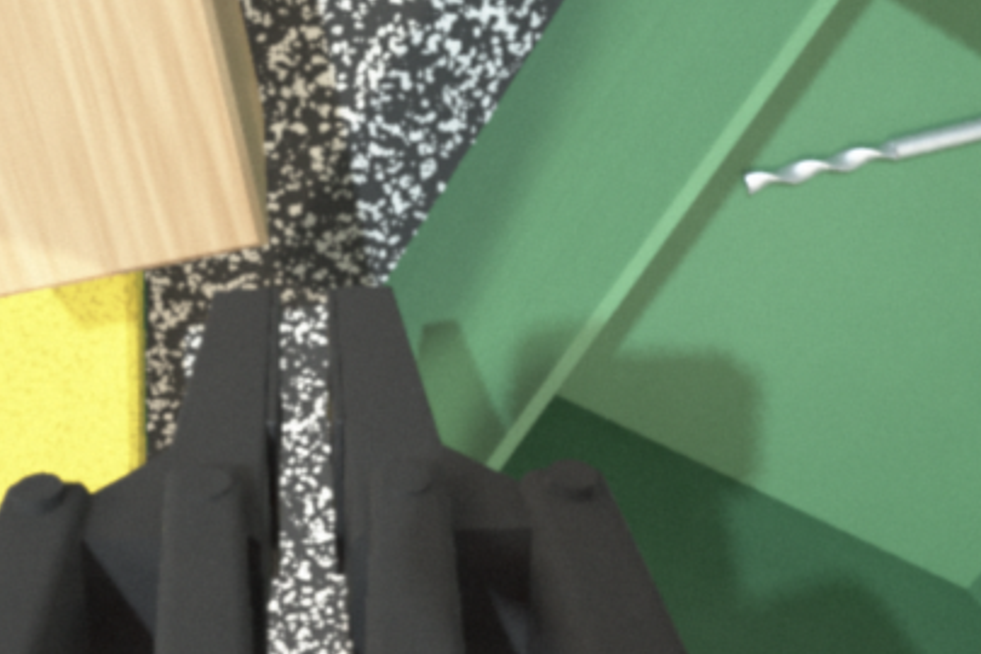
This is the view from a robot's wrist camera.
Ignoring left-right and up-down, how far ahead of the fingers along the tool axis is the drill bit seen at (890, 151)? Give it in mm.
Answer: 91 mm.
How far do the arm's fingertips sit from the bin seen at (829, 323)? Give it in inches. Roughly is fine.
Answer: 6 in.
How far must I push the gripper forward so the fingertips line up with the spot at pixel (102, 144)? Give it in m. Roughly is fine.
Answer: 0.02 m.
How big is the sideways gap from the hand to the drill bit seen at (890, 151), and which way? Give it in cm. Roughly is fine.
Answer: 13 cm right.
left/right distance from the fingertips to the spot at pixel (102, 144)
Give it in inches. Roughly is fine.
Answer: 1 in left.
